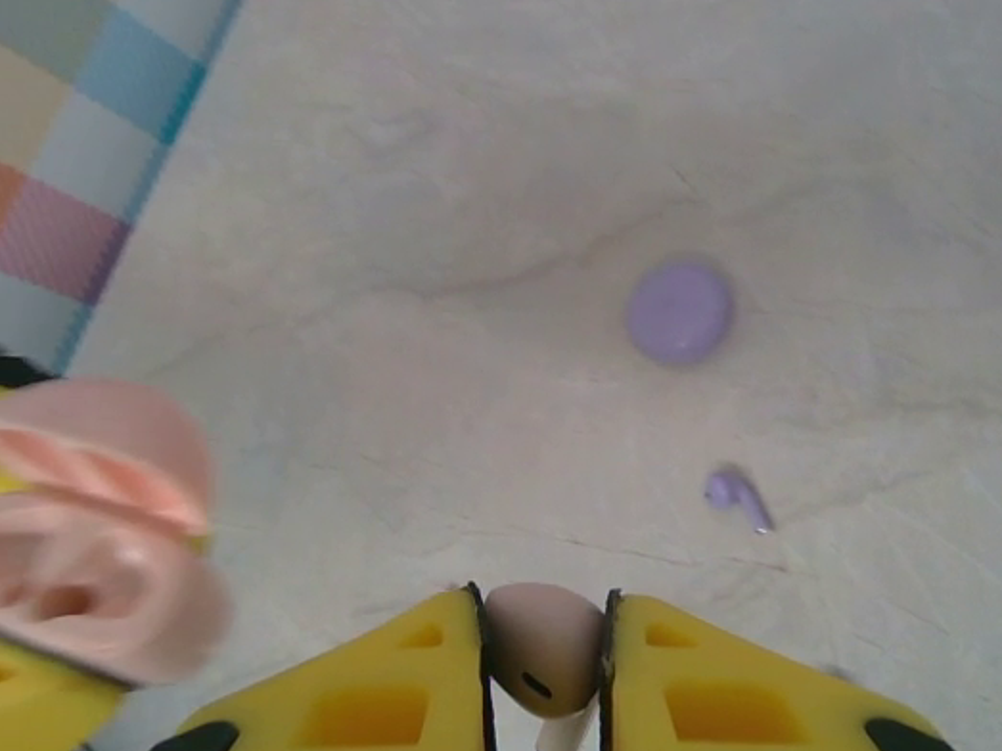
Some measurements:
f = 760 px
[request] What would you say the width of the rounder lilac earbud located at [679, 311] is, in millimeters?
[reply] 50 mm
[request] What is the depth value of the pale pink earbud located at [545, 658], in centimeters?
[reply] 8.5 cm
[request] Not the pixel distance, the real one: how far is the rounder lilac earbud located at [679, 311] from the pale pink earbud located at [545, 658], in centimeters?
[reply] 27.7 cm
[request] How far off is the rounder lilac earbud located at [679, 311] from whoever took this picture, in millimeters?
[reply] 348 mm
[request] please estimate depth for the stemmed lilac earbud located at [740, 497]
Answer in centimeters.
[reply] 32.1 cm
